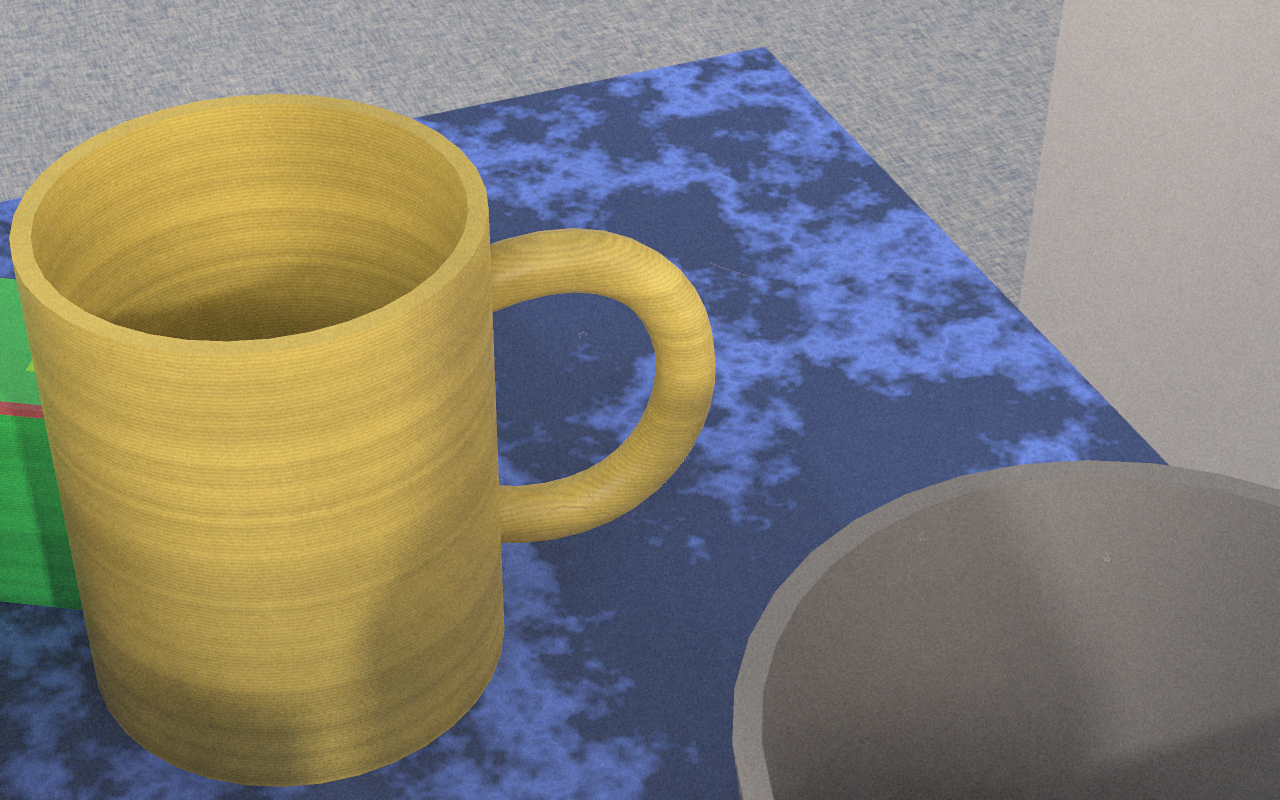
(1) What depth would a depth sensor at the camera report for the mug near 317,459? Tell me briefly.
Solution: The depth at the mug near 317,459 is 12.0 inches.
(2) What depth would a depth sensor at the camera report for the spot at 381,452? Tell me briefly.
Solution: The depth at the spot at 381,452 is 12.2 inches.
(3) What depth would a depth sensor at the camera report for the spot at 396,361? Tell me briefly.
Solution: The depth at the spot at 396,361 is 11.9 inches.
(4) What depth would a depth sensor at the camera report for the spot at 810,637? Tell me briefly.
Solution: The depth at the spot at 810,637 is 9.5 inches.
